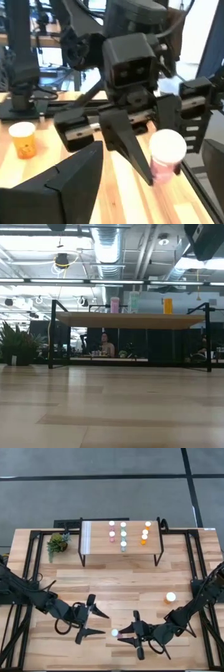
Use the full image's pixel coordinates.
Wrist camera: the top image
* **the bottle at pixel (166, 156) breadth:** 0.024 metres.
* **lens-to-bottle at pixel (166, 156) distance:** 0.144 metres.
